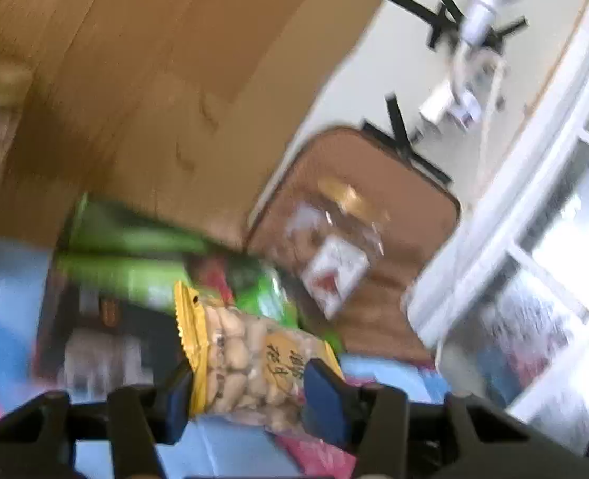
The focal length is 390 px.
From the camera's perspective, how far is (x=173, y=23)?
1.015 feet

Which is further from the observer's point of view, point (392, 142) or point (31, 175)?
point (392, 142)

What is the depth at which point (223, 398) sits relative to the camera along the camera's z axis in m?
0.125

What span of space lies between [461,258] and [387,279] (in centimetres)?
16.8

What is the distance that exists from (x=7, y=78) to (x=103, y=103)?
140 mm

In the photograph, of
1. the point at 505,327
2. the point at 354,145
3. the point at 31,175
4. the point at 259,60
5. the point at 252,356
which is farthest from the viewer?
the point at 505,327

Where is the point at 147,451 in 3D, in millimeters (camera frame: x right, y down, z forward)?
(-28, 40, 63)

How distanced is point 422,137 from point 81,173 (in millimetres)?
438

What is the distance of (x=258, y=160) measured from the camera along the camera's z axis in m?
0.435

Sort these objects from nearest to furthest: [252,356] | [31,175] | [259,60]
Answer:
[252,356], [31,175], [259,60]

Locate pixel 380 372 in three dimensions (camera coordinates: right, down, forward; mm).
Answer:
(109, 160, 455)

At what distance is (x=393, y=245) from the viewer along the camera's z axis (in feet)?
1.969

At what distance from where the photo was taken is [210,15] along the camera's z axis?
0.320 meters

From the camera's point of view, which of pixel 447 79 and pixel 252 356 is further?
pixel 447 79

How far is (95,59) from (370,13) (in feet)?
0.973

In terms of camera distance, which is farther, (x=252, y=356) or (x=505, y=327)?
(x=505, y=327)

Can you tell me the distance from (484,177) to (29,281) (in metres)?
0.703

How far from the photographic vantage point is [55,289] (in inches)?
6.52

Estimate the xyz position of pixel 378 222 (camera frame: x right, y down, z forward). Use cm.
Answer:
(9.1, -2.0, 41.8)

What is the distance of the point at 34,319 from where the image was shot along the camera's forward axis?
0.736 feet

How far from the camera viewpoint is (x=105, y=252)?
0.845 ft

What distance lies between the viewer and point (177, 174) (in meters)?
0.397

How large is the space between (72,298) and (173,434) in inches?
4.48
